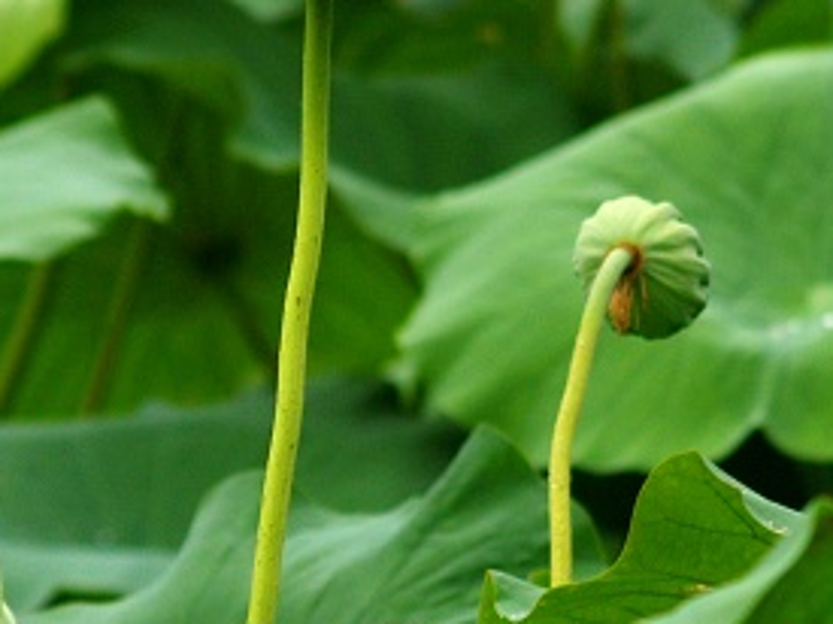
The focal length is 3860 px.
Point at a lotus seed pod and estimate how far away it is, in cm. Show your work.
Location: (652, 265)
Opposite edges: (604, 207), (689, 322)
Apparent size = √((689 − 604)² + (322 − 207)²) = 143 px
Actual size ≈ 6.2 cm
Distance from the camera = focal length × actual size / apparent size = 3860 × 6.2 / 143 = 167.4 cm
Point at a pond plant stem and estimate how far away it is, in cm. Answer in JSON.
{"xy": [280, 455], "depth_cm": 157.0}
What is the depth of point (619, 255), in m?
1.65
